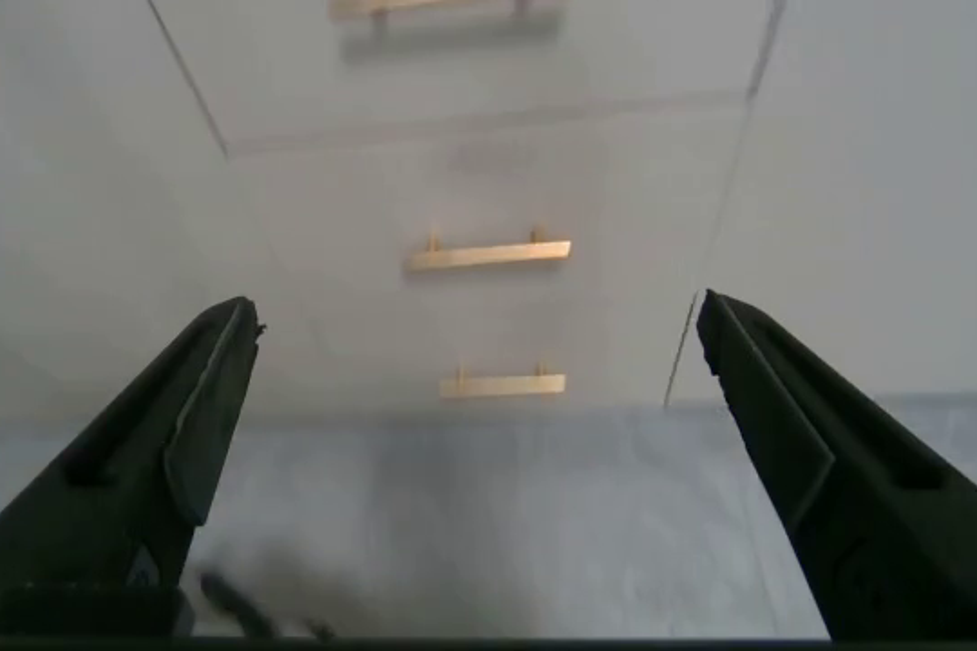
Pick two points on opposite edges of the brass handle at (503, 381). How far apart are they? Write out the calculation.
Actual size ≈ 15.6 cm
Endpoints: (440, 385), (564, 379)
Size in the image = √((564 − 440)² + (385 − 379)²) = 124 px
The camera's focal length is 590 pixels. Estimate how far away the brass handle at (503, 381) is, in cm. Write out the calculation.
Distance from the camera = focal length × actual size ÷ size in the image = 590 × 15.6 ÷ 124 = 74.2 cm
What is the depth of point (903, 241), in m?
0.517
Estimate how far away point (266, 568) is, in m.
0.795
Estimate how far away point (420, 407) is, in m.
0.823
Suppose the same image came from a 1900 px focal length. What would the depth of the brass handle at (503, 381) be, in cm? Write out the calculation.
Distance from the camera = focal length × actual size ÷ size in the image = 1900 × 15.6 ÷ 124 = 239.0 cm
